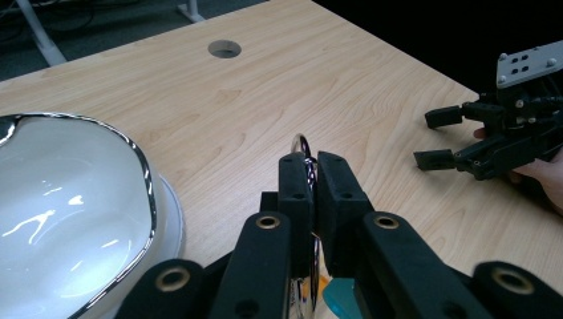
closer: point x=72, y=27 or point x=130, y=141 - point x=130, y=141
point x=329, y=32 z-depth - 0.51 metres
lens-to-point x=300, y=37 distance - 0.48 metres
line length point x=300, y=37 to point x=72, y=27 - 1.56 metres
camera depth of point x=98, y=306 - 0.16 metres
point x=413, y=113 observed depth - 0.40 metres
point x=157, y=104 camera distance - 0.34 metres
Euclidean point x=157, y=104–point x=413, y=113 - 0.34 metres
